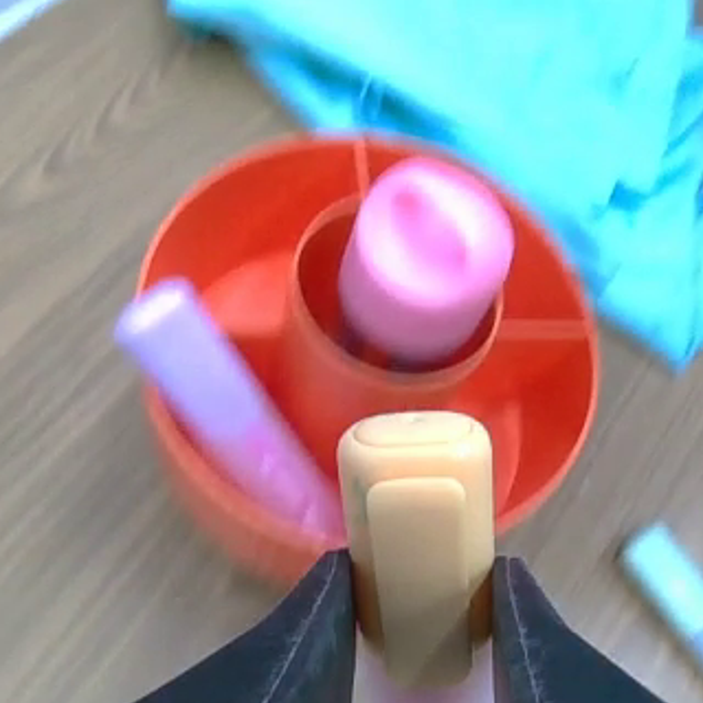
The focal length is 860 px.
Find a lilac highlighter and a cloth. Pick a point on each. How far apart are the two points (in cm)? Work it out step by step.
Lilac highlighter: at (165, 330), depth ~ 23.0 cm
Cloth: at (537, 51), depth ~ 44.7 cm
Offset in the image plane ~ 21.6 cm
Depth offset = 44.7 - 23.0 = 21.7 cm
Straight-line distance = sqrt(offset in the image plane**2 + depth offset**2) = sqrt(21.6**2 + 21.7**2) = 30.6 cm
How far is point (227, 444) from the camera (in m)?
0.252
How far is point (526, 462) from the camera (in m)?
0.333
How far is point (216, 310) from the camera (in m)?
0.325
